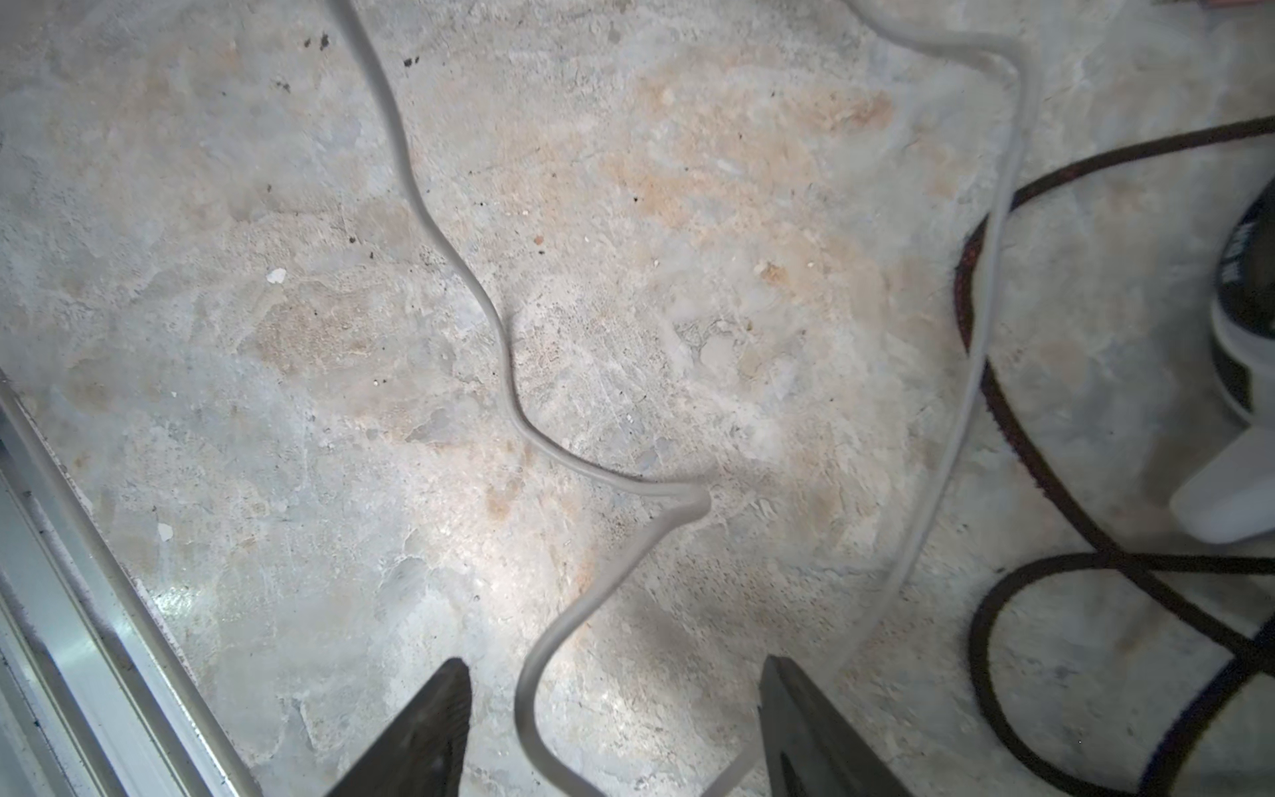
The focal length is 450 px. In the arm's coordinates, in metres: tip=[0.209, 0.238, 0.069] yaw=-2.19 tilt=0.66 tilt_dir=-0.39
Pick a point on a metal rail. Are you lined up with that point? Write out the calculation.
Metal rail: at (84, 621)
Where the gripper would land if lowered vertically: (640, 618)
Offset right in the image ~ -0.237 m
Offset up in the image ~ -0.007 m
Image right, in the arm's axes = (cos(yaw), sin(yaw)) = (cos(-2.19), sin(-2.19)) = (-0.580, -0.814)
Image up, in the arm's axes = (-sin(yaw), cos(yaw)) = (0.814, -0.580)
Move = offset right * image right + offset up * image up = -0.237 * (-0.580, -0.814) + (-0.007) * (0.814, -0.580) = (0.132, 0.197) m
New position = tip + move = (0.209, 0.238) + (0.132, 0.197) = (0.341, 0.435) m
Distance to move = sqrt(0.132**2 + 0.197**2) = 0.237 m
Lined up (within 0.02 m)? 0.237 >= 0.02, so no
